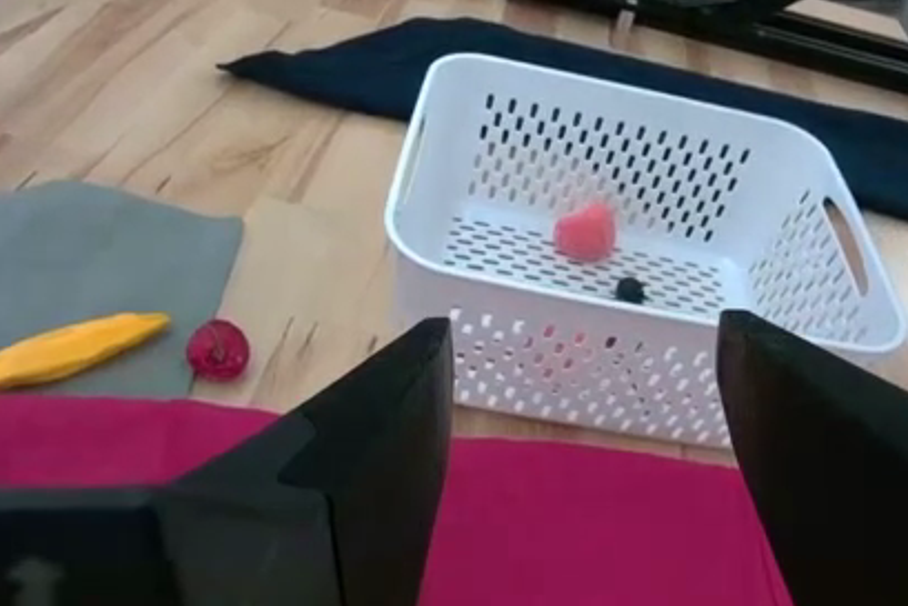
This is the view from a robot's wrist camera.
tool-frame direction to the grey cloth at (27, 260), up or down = down
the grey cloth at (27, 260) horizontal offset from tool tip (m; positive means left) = +0.211
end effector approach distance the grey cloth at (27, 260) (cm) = 17.2
